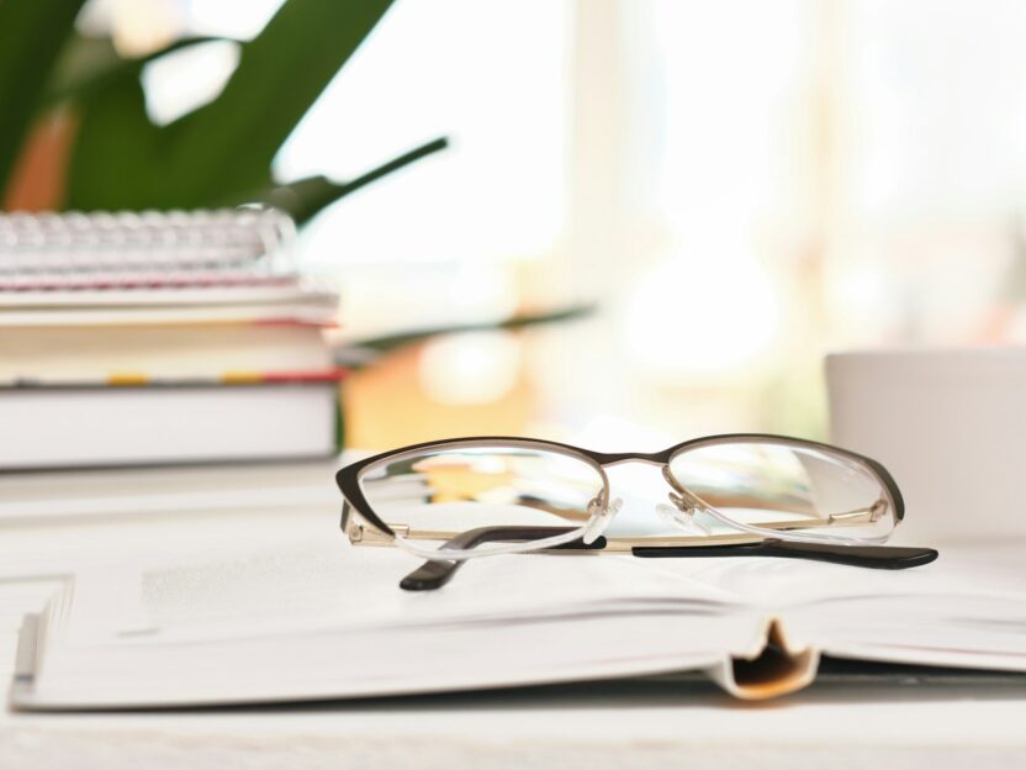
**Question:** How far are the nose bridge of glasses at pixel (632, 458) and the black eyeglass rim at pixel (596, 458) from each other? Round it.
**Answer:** 0.01 metres.

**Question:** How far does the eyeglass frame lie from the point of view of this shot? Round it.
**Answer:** 0.46 metres.

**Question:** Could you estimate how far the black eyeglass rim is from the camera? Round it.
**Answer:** 0.47 metres.

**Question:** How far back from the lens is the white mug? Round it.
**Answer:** 0.53 metres.

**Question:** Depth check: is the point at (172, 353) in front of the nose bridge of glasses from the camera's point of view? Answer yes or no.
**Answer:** No.

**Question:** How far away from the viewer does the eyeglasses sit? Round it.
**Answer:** 0.52 metres.

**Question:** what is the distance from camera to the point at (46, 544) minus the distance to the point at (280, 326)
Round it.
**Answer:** -0.09 metres.

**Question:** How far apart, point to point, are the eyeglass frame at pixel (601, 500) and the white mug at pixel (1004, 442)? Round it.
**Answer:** 0.13 metres.

